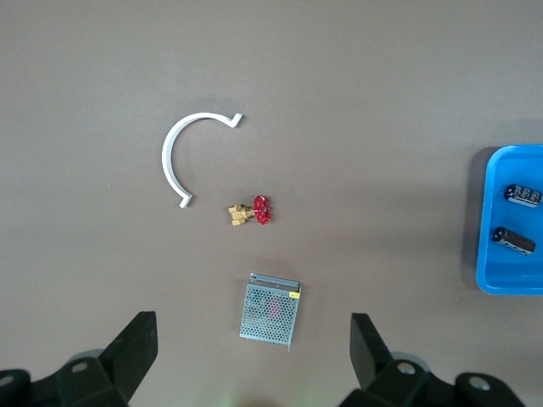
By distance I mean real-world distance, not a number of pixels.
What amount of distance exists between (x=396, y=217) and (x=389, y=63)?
270mm

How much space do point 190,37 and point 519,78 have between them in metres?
0.56

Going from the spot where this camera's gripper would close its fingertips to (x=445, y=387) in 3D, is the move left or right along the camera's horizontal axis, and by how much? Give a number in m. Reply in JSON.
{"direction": "right", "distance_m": 0.064}

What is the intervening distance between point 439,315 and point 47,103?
0.84 metres

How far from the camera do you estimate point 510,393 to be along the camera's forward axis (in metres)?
0.09

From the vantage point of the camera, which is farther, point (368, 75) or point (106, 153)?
point (106, 153)

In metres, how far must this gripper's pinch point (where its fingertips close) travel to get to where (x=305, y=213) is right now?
0.46

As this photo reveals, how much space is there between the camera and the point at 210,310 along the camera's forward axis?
0.66 metres

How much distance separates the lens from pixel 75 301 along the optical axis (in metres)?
0.68

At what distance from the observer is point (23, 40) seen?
1.926 ft

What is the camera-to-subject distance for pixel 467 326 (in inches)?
24.81

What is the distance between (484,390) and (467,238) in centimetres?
58.9

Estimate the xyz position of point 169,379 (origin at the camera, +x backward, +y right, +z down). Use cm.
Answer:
(-69.5, -22.4, 36.7)

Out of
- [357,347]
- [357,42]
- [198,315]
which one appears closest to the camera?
[357,347]

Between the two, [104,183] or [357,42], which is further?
[104,183]

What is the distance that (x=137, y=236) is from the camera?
2.104ft

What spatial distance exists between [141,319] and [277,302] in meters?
0.49

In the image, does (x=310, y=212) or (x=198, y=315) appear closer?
(x=310, y=212)

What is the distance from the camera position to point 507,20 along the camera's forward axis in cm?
53.2

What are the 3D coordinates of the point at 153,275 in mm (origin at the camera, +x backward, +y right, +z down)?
(-654, -242, 136)

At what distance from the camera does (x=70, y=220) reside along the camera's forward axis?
0.64m

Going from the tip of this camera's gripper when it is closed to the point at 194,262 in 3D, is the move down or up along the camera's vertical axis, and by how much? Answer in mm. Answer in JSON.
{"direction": "down", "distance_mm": 46}

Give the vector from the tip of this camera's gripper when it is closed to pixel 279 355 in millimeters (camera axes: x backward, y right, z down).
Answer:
(-503, 21, 241)

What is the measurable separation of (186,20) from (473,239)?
0.65m

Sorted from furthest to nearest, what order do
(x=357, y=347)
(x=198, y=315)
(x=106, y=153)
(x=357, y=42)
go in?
(x=198, y=315)
(x=106, y=153)
(x=357, y=42)
(x=357, y=347)

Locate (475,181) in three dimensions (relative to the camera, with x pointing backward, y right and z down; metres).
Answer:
(-0.582, 0.359, -0.047)

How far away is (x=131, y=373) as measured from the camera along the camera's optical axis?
12.5 cm
